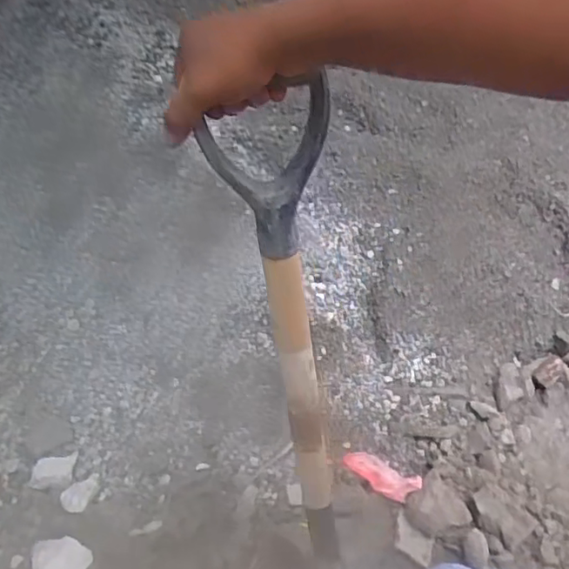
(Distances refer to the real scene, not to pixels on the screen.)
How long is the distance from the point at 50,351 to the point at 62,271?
18.1cm

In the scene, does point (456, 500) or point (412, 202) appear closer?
point (456, 500)

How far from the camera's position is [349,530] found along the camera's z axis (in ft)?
3.818

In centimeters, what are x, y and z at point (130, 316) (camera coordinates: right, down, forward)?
(-31.6, 6.5, 122.8)

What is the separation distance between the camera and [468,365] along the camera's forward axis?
1.422 meters

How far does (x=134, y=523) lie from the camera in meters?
0.990

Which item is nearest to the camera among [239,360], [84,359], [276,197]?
[276,197]

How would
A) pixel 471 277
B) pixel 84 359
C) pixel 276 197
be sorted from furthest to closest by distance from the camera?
pixel 471 277 > pixel 84 359 > pixel 276 197

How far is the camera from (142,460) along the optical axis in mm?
1037

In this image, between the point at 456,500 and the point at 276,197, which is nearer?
the point at 276,197

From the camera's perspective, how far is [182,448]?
42.51 inches

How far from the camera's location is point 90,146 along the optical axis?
1.446m

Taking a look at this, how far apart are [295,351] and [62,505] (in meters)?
0.579

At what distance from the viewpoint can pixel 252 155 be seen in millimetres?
1582

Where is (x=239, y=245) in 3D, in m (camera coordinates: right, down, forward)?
(-0.105, -0.090, 1.393)

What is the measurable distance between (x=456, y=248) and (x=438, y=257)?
0.064 m

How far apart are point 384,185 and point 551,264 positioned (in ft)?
1.634

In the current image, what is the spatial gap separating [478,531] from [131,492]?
0.677m

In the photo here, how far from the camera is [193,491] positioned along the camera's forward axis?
1.063m

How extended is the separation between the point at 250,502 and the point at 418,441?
40.6 centimetres

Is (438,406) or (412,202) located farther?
(412,202)

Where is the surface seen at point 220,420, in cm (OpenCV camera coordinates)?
(-12.5, 26.6, 116.5)

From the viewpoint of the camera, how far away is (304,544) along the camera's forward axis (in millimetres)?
1128
